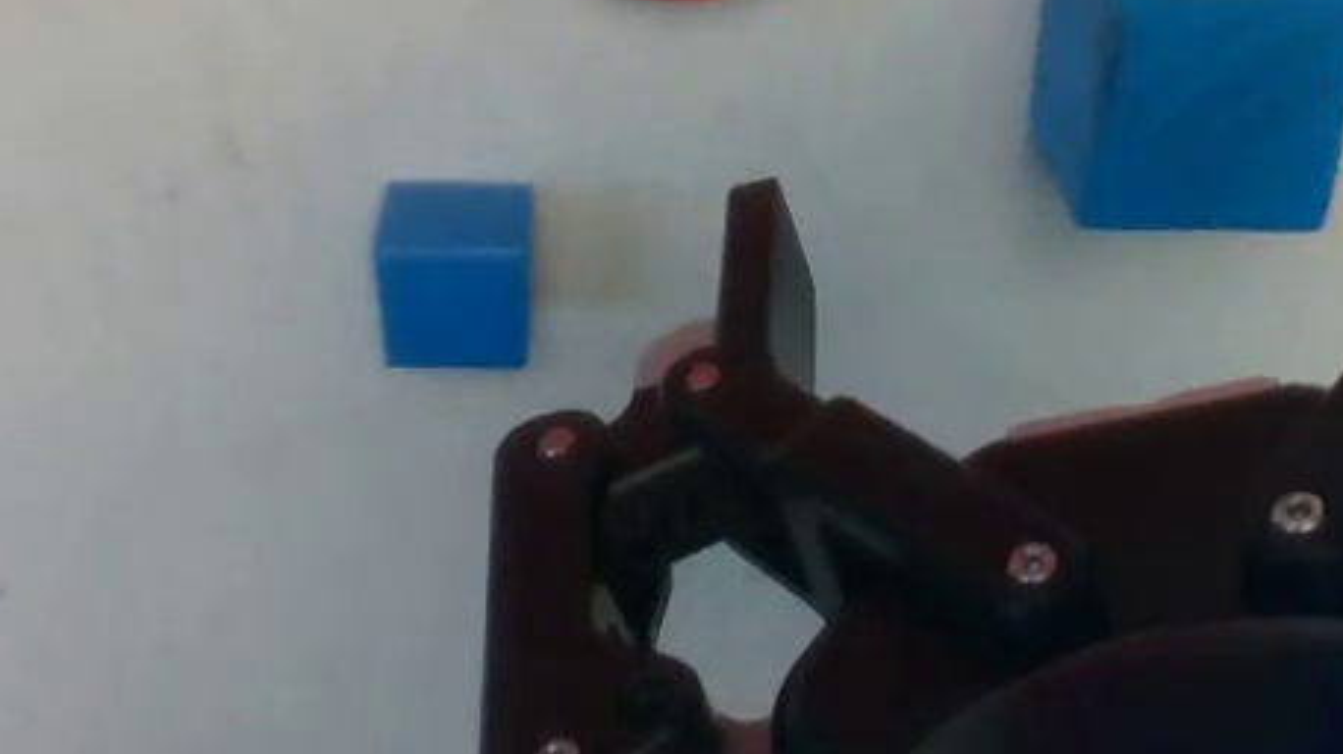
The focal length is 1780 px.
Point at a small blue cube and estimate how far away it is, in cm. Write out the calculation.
Location: (457, 272)
Edges: (455, 184), (455, 366)
Apparent size = 366 - 184 = 182 px
Real size: about 3.8 cm
Distance = focal length * real size / apparent size = 1780 * 3.8 / 182 = 37.2 cm
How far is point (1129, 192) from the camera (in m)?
0.336
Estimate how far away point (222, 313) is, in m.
0.384
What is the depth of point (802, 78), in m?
0.369
